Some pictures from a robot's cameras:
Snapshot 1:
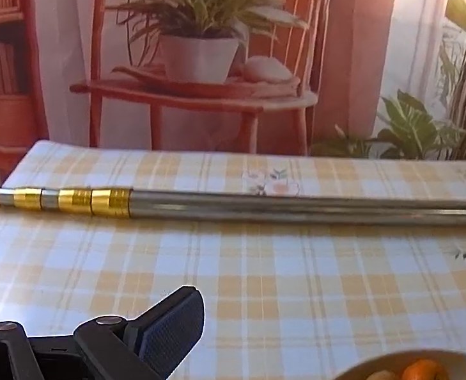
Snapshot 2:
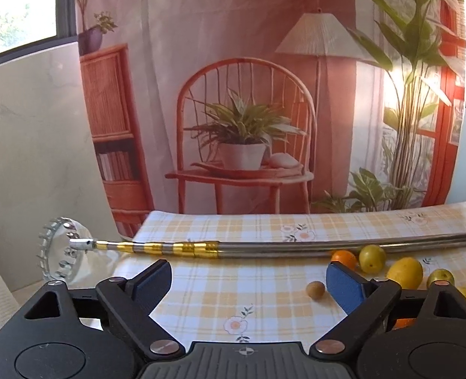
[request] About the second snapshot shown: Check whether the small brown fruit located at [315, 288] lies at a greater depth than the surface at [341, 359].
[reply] Yes.
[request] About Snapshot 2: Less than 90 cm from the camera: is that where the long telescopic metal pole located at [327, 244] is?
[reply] Yes.
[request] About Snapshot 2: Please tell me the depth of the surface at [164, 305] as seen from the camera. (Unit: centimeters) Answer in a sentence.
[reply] The distance between the lens and the surface at [164, 305] is 38.1 cm.
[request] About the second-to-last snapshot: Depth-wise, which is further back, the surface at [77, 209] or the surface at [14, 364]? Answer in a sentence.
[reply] Between the surface at [14, 364] and the surface at [77, 209], the one that lies farther from the camera is the surface at [77, 209].
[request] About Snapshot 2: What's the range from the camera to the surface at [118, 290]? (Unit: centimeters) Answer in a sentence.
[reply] The surface at [118, 290] sits 8.9 cm from the camera.
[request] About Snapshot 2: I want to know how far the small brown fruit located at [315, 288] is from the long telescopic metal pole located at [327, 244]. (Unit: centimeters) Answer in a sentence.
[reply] The 3D distance between the small brown fruit located at [315, 288] and the long telescopic metal pole located at [327, 244] comes to 9.6 cm.
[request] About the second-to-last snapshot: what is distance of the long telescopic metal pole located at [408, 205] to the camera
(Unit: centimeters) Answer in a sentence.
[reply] From the lens, the long telescopic metal pole located at [408, 205] is about 45.1 cm away.
